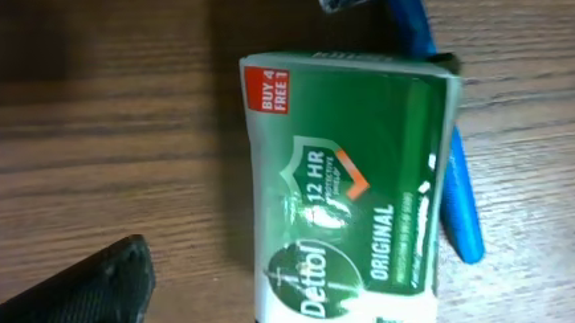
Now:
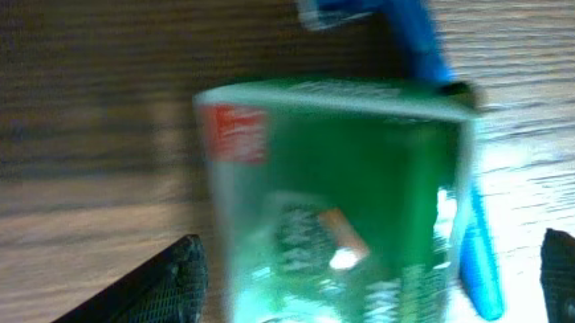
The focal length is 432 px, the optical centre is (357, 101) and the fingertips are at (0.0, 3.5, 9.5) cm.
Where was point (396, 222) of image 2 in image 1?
[393, 162]
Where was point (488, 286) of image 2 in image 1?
[468, 232]
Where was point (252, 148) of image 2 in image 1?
[281, 102]
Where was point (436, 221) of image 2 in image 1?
[427, 160]
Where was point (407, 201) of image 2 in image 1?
[403, 145]
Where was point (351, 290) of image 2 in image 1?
[355, 216]
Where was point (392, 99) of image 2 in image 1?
[394, 63]
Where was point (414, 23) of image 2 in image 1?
[408, 7]
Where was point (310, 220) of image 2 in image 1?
[321, 160]
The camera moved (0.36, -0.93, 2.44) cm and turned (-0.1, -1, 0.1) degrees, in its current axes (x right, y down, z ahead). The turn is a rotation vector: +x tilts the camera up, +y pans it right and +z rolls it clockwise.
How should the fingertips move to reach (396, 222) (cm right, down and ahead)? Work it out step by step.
Same point in image 1: (393, 162)
Lens distortion: small
Without the rotation = (393, 162) rotated by (0.1, 1, -0.1) degrees = (401, 161)
Shift in y = 161 − 222 = -61 px
Pixels from centre = 161 − 101 = 60 px
Depth = (focal length × move down − pixels from centre × move ahead) / shift = (432 × (-0.93) − 60 × 2.44) / (-61) = (-401.76 − 146.4) / (-61) = -548.16 / (-61) = 9.0 cm
Right of the camera = (x − centre x) × depth / focal length = (396 − 357) × 9.0 / 432 = 0.8 cm
Down from the camera = (y − centre y) × depth / focal length = (222 − 101) × 9.0 / 432 = 2.5 cm
Offset = (right, down, depth) − fingertips = (0.8, 2.5, 9.0) − (0.0, 3.5, 9.5) = (0.8, -1.0, -0.5) cm
Would the fingertips close on that exact spot? maybe
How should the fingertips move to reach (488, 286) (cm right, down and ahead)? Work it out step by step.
Same point in image 1: (468, 232)
Lens distortion: small
Without the rotation = (468, 232) rotated by (0.1, 1, -0.1) degrees = (476, 232)
Shift in y = 232 − 286 = -54 px
Pixels from centre = 232 − 101 = 131 px
Depth = (focal length × move down − pixels from centre × move ahead) / shift = (432 × (-0.93) − 131 × 2.44) / (-54) = (-401.76 − 319.64) / (-54) = -721.4 / (-54) = 13.4 cm
Right of the camera = (x − centre x) × depth / focal length = (488 − 357) × 13.4 / 432 = 4.1 cm
Down from the camera = (y − centre y) × depth / focal length = (286 − 101) × 13.4 / 432 = 5.7 cm
Offset = (right, down, depth) − fingertips = (4.1, 5.7, 13.4) − (0.0, 3.5, 9.5) = (4.1, 2.2, 3.9) cm
Would the fingertips close on that exact spot? no
